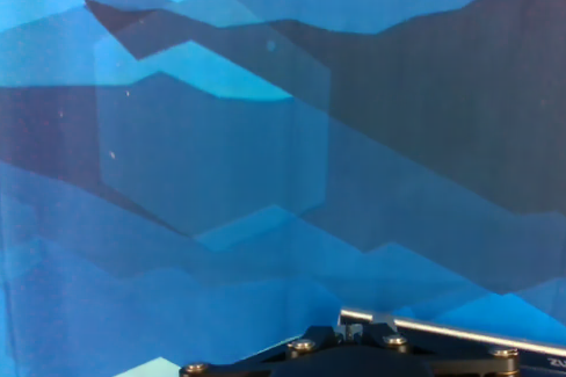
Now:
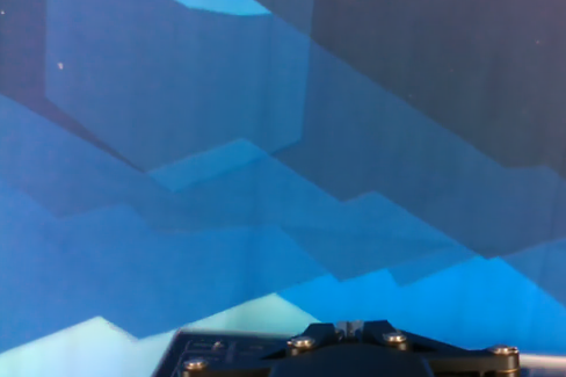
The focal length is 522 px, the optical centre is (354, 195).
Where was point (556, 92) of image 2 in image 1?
[560, 144]
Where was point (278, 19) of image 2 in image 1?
[299, 100]
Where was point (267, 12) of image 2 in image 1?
[289, 95]
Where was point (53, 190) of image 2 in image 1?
[115, 258]
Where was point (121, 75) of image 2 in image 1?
[164, 159]
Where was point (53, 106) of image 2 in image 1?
[109, 188]
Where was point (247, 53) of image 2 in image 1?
[272, 131]
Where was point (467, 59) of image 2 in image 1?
[474, 121]
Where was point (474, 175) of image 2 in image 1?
[486, 223]
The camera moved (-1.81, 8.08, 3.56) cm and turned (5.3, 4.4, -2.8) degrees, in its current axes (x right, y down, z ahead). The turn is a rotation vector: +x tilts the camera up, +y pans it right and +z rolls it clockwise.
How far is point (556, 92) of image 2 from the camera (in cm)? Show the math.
Same point in image 1: (560, 144)
Lens distortion: small
Corrected for the turn = (560, 144) rotated by (-5.3, -4.4, 2.8) degrees = (515, 202)
Shift in y = 202 − 92 = 110 px
Pixels from centre = 202 − 195 = 7 px
Depth = (focal length × move down − pixels from centre × move ahead) ÷ shift = (522 × 8.08 − 7 × 3.56) ÷ 110 = (4217.76 − 24.92) ÷ 110 = 4192.84 ÷ 110 = 38.1 cm
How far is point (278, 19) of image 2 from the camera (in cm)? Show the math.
Same point in image 1: (299, 100)
Lens distortion: small
Corrected for the turn = (299, 100) rotated by (-5.3, -4.4, 2.8) degrees = (263, 145)
Shift in y = 145 − 19 = 126 px
Pixels from centre = 145 − 195 = -50 px
Depth = (focal length × move down − pixels from centre × move ahead) ÷ shift = (522 × 8.08 − (-50) × 3.56) ÷ 126 = (4217.76 − (-178)) ÷ 126 = 4395.76 ÷ 126 = 34.9 cm
